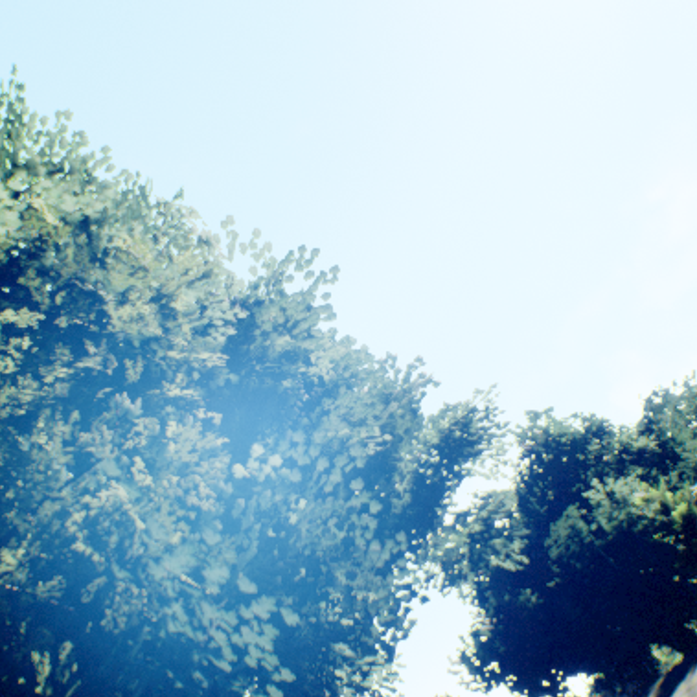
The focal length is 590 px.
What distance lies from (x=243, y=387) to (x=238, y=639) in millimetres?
13782

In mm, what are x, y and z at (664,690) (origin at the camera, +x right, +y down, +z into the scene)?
(17177, 18772, 31896)

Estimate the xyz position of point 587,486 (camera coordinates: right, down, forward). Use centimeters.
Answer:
(1979, 1169, 4935)

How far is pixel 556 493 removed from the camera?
54919 millimetres

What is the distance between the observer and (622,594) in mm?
41910

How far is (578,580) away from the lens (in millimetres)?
44110

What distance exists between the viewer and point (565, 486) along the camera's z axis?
2156 inches

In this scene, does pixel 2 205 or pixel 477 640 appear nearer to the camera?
pixel 2 205

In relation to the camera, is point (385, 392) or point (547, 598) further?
point (547, 598)

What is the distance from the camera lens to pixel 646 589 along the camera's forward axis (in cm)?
4501

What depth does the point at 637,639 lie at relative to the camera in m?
41.2

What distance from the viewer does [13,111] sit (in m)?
22.6

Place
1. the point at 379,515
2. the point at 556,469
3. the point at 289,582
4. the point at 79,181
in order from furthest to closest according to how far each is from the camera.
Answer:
the point at 556,469, the point at 379,515, the point at 79,181, the point at 289,582

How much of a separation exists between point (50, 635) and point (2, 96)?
22531 millimetres

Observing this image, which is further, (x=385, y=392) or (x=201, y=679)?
(x=385, y=392)

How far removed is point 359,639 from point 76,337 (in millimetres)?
13279

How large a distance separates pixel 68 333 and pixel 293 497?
8818mm

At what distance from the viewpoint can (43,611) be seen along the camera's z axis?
1392 cm

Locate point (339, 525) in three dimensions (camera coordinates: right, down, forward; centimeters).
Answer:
(-35, 596, 1937)

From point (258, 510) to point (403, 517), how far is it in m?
14.7

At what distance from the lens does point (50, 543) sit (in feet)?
38.4

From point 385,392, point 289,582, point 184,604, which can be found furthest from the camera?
point 385,392

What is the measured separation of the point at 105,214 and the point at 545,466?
47819mm
